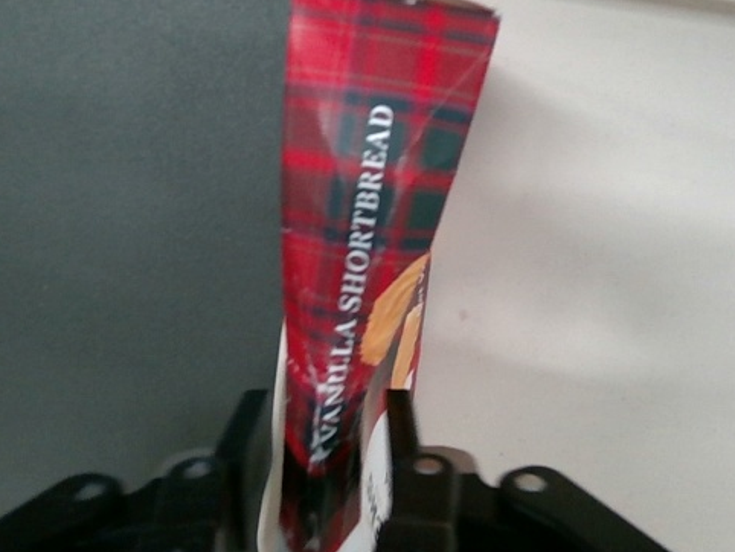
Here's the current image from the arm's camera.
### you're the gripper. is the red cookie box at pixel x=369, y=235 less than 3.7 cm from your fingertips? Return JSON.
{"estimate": false}

